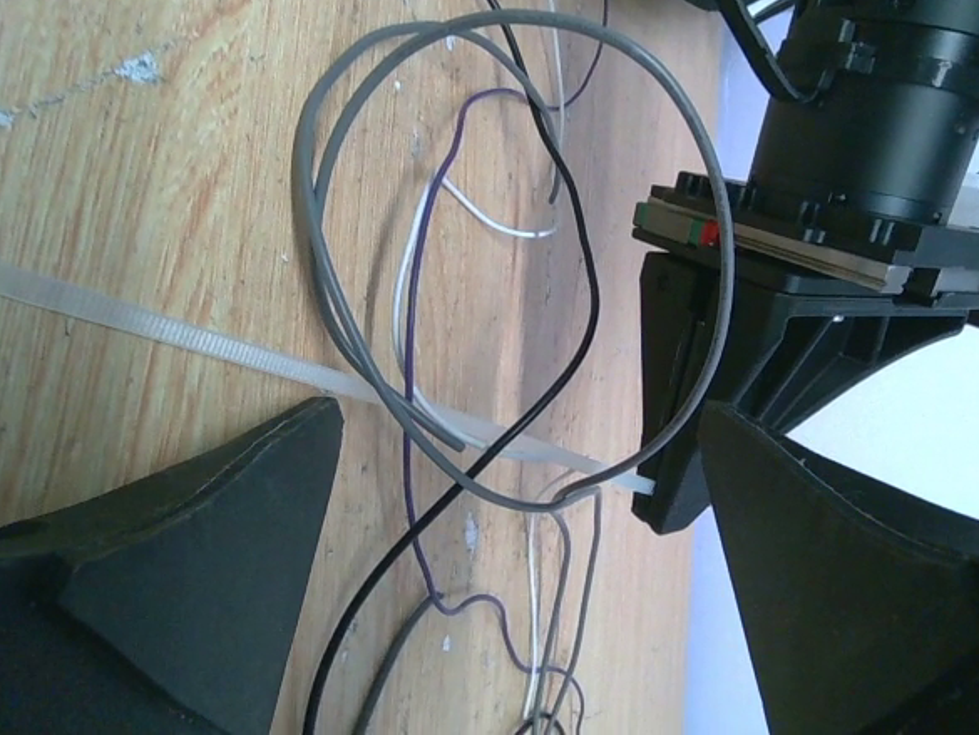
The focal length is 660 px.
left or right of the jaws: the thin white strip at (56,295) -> left
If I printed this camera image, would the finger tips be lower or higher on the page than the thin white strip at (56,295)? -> lower
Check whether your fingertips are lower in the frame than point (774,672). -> no
